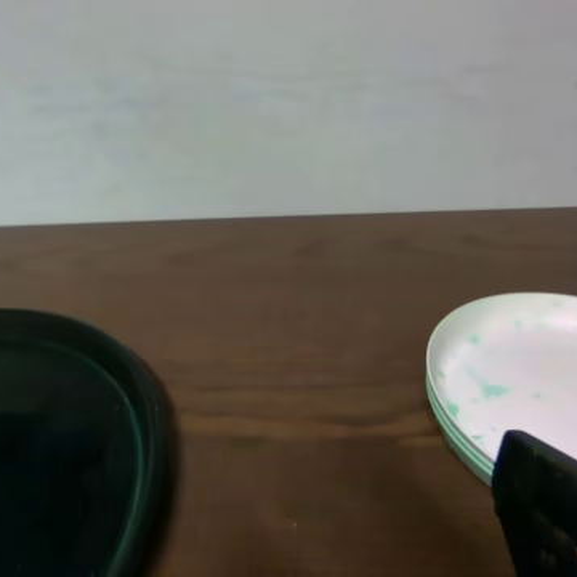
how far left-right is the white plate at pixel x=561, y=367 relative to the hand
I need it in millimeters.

right: 213 mm

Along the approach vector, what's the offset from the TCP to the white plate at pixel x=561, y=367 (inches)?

around 8.3 in

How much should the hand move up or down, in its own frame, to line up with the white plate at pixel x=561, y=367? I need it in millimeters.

down: 114 mm

